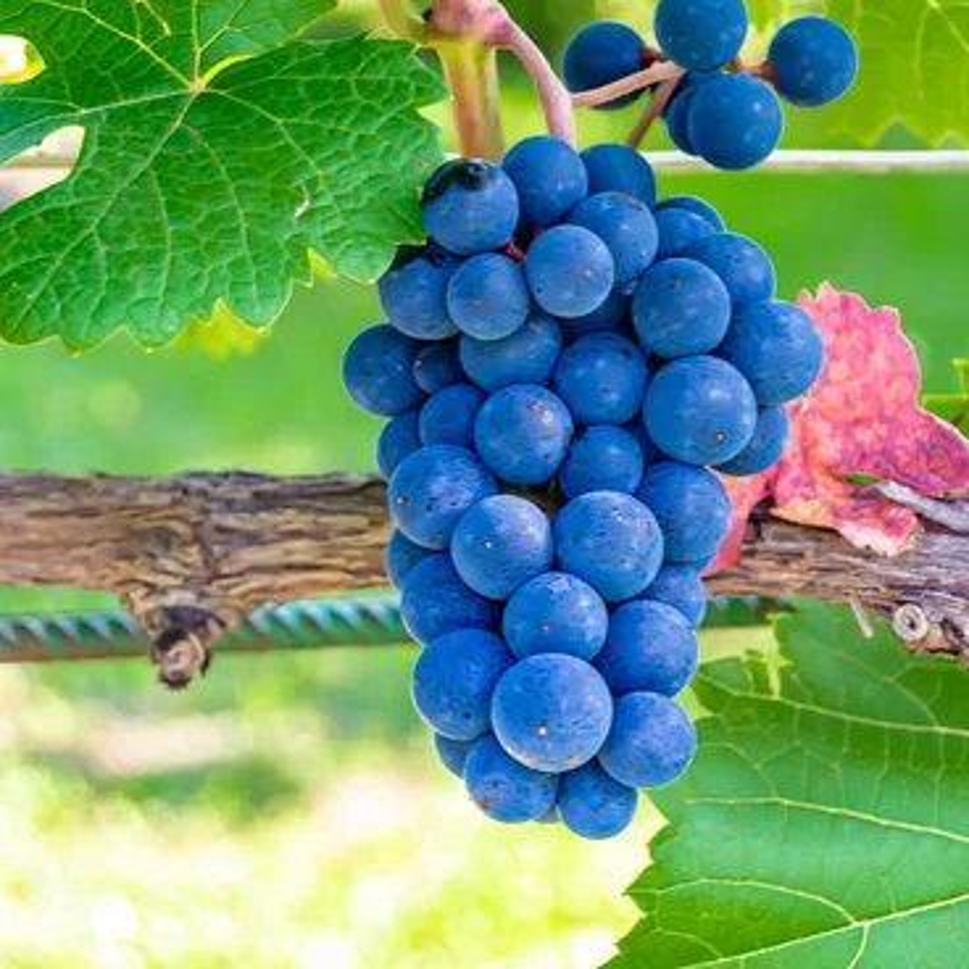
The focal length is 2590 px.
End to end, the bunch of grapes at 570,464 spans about 0.09 metres.
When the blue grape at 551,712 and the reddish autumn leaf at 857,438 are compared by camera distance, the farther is the reddish autumn leaf.
